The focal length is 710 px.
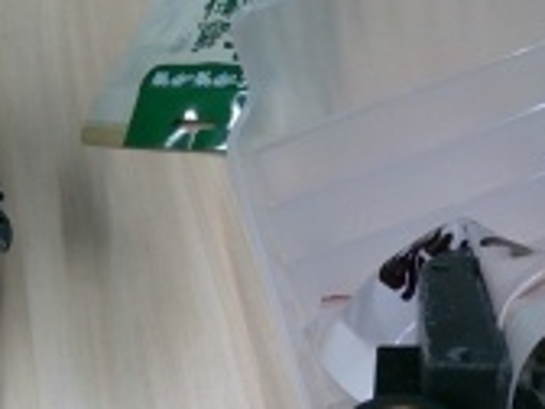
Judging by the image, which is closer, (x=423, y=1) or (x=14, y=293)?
(x=423, y=1)

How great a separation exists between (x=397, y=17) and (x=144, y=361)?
173mm

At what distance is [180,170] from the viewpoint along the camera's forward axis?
35.8cm

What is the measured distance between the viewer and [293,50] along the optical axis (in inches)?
11.08

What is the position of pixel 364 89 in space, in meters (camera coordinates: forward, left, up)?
(0.299, -0.040, 0.048)

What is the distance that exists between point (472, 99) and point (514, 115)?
0.022m

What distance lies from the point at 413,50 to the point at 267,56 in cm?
6.0

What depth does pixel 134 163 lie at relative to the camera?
36.9 cm

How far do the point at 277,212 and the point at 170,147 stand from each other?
12.6cm

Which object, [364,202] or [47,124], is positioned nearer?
[364,202]

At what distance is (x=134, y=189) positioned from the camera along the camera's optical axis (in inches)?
14.14

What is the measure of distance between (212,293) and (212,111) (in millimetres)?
99

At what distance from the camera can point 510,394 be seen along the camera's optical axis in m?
0.072

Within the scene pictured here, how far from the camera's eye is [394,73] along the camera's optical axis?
29.7 centimetres

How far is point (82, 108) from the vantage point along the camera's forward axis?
0.402 metres

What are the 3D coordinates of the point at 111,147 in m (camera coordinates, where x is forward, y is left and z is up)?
(0.379, 0.078, 0.028)

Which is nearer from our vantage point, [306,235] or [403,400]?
[403,400]

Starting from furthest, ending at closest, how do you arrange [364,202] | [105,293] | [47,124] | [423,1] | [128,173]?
1. [47,124]
2. [128,173]
3. [105,293]
4. [423,1]
5. [364,202]

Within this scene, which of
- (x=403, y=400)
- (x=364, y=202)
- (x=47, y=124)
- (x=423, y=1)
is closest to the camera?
(x=403, y=400)

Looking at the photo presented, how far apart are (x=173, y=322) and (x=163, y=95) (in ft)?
0.416

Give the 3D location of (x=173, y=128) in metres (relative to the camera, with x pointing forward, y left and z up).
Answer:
(0.369, 0.047, 0.037)

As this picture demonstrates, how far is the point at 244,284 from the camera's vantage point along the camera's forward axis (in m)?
0.310

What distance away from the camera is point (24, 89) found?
0.424 meters
